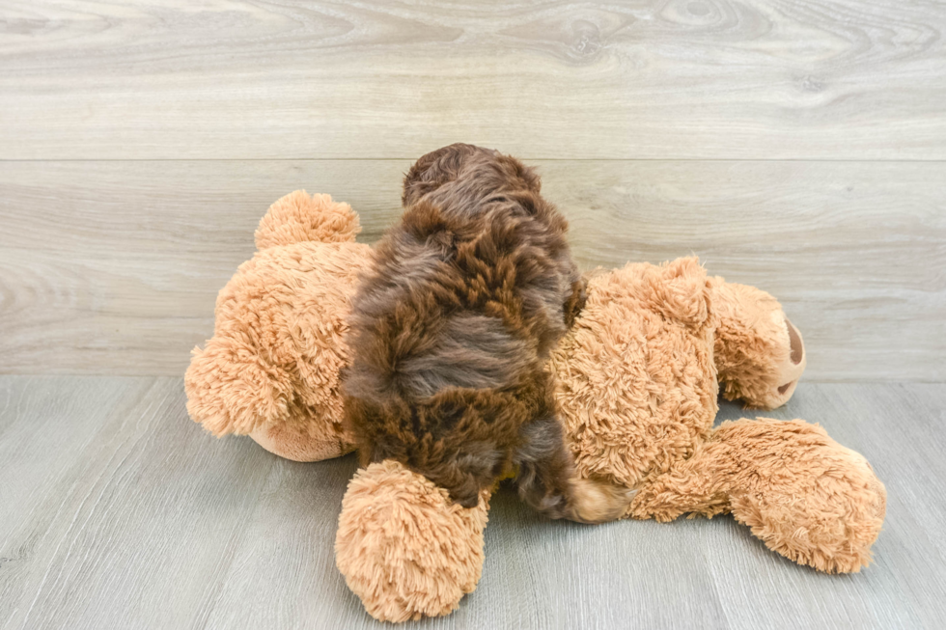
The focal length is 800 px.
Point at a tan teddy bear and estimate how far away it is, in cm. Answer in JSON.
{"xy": [600, 399], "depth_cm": 54.3}
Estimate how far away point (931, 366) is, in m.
0.731
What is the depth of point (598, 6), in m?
0.613
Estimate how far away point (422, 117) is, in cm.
64.3
